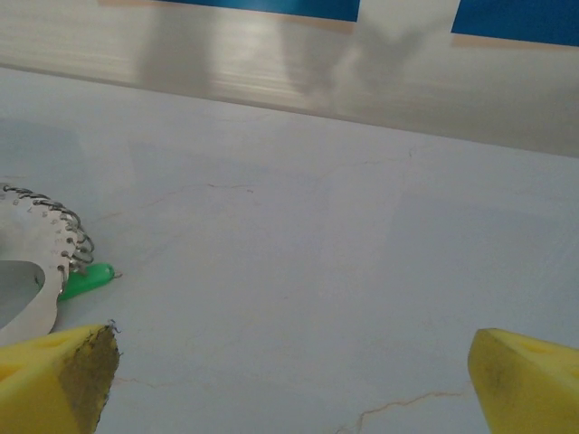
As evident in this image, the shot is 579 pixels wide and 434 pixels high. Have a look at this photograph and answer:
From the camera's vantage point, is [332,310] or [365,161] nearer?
[332,310]

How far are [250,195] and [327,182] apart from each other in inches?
3.46

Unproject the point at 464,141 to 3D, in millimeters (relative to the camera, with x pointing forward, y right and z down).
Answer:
(496, 248, -106)

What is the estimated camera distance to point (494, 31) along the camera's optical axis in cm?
44.9

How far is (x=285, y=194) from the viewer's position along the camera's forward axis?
366 millimetres

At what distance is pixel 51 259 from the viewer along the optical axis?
0.813 feet

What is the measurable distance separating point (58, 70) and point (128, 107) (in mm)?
238

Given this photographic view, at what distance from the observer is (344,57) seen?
511mm

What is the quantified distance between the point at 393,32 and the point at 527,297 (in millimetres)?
375

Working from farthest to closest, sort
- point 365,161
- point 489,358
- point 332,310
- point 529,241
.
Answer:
point 365,161, point 529,241, point 332,310, point 489,358

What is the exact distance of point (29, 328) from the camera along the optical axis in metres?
0.215

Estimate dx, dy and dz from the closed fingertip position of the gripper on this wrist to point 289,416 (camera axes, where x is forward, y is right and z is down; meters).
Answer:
(0.101, -0.001, 0.076)

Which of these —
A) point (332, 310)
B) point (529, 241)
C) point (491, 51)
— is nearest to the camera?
point (332, 310)

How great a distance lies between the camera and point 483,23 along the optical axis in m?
0.447

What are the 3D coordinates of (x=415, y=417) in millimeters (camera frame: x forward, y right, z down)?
(199, 72, 113)

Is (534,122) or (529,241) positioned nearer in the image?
(529,241)

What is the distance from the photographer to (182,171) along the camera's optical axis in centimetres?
39.0

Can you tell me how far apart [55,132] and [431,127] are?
20.43 inches

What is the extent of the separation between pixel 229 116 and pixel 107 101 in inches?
7.58

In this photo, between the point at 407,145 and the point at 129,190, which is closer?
the point at 129,190

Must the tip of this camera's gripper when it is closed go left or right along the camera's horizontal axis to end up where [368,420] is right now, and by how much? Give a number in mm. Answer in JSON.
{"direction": "right", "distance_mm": 43}

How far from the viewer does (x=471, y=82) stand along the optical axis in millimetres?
488

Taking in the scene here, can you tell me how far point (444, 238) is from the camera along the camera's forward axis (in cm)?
32.6

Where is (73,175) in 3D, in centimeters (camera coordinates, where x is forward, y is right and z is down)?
(37.1, -22.5, -4.3)

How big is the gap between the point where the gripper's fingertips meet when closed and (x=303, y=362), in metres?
0.140

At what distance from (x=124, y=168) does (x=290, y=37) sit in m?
0.305

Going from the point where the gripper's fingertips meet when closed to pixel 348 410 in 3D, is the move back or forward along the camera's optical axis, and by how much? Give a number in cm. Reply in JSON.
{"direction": "forward", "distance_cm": 10.5}
